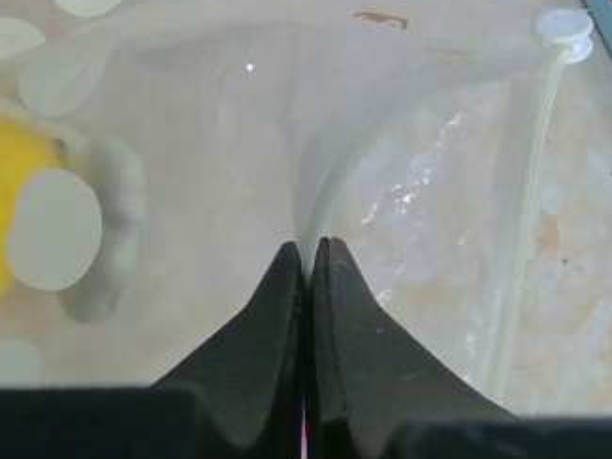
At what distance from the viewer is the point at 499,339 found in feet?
1.218

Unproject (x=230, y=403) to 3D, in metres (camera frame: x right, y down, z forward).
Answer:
(-0.007, 0.016, 0.079)

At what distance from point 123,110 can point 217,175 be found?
1.77 inches

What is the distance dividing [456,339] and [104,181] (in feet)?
0.546

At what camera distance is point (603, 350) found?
15.80 inches

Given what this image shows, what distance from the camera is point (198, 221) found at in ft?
1.052

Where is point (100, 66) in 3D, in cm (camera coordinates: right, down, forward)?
(-7.9, -6.3, 30.8)

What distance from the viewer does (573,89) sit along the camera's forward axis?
0.420 metres

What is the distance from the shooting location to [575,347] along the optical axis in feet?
1.295

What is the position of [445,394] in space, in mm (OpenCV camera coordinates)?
(6, 7, 35)

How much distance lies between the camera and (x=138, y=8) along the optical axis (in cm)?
32.4

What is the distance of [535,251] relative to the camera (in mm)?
393

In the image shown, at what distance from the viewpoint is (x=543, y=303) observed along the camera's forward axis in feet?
1.281

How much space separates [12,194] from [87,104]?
0.211 feet

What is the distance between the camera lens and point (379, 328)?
0.103m

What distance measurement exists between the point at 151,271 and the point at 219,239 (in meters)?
0.029
